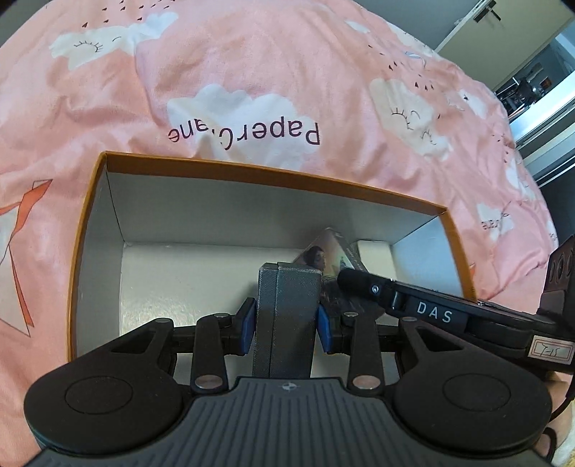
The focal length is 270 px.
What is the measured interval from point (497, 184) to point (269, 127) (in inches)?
24.05

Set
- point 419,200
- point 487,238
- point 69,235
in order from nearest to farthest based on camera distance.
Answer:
point 69,235
point 419,200
point 487,238

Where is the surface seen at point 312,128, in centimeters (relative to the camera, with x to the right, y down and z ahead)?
(2.4, -11.4, 25.9)

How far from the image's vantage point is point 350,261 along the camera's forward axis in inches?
8.71

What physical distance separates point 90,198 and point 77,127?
0.550 ft

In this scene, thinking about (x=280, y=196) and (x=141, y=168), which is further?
(x=280, y=196)

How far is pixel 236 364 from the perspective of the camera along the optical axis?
19.6 cm

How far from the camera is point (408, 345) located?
0.255 feet

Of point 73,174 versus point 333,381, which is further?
point 73,174

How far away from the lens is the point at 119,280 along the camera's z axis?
192 millimetres

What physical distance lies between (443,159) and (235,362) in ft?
1.569

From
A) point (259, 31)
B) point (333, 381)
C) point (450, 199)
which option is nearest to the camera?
point (333, 381)

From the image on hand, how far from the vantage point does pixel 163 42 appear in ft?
0.724

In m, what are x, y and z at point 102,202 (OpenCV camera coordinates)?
(-0.111, -0.022, 0.130)

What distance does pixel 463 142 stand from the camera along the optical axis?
20.29 inches

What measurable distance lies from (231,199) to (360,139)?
18.7 cm

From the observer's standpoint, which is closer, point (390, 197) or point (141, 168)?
point (141, 168)

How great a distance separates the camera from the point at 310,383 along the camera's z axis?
61 millimetres

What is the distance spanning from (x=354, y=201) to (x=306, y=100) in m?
0.133

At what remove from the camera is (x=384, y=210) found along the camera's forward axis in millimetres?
227

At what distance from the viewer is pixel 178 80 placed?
0.234 metres

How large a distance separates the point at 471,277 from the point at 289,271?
192mm

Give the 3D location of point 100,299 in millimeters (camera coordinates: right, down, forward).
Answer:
(-115, 37, 130)
